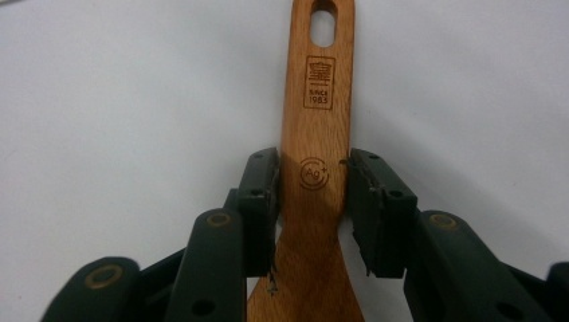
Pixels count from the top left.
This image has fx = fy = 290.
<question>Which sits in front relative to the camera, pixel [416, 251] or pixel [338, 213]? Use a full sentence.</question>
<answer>Of pixel [416, 251] and pixel [338, 213], the lower depth value goes to pixel [416, 251].</answer>
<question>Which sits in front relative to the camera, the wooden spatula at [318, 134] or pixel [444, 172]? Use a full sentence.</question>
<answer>Of the wooden spatula at [318, 134] and pixel [444, 172], the lower depth value goes to the wooden spatula at [318, 134].</answer>
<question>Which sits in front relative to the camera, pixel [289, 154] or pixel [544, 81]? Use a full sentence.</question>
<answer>Of pixel [289, 154] and pixel [544, 81], the lower depth value goes to pixel [289, 154].</answer>
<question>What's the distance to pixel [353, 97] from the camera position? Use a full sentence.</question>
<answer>The z-distance from the camera to pixel [353, 97] is 11.6 centimeters.</answer>
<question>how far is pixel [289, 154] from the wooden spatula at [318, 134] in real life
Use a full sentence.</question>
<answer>Going straight from the wooden spatula at [318, 134] to pixel [289, 154] covers 1.1 centimeters.</answer>
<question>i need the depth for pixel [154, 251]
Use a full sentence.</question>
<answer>Measured from the camera, pixel [154, 251] is 11.0 centimeters away.</answer>
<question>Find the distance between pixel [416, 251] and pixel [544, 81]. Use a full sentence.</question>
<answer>Between pixel [416, 251] and pixel [544, 81], the distance is 10.4 centimeters.</answer>
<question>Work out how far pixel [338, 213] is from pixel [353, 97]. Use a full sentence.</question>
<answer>The Euclidean distance from pixel [338, 213] to pixel [353, 97] measures 5.0 centimeters.</answer>
